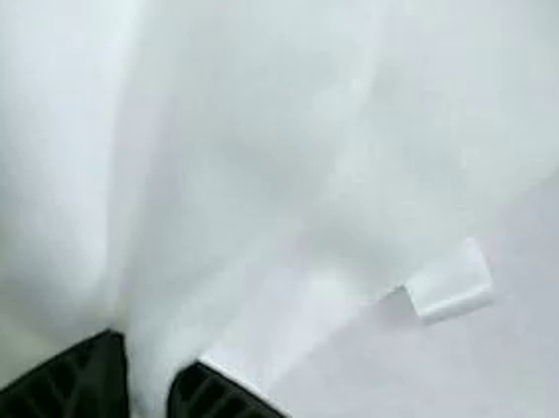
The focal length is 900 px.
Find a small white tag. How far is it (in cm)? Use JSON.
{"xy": [453, 284], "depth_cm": 15.2}
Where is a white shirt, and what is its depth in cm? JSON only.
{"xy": [202, 60], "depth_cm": 14.3}
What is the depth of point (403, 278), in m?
0.15
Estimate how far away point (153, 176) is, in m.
0.15
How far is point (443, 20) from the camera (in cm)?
13.2
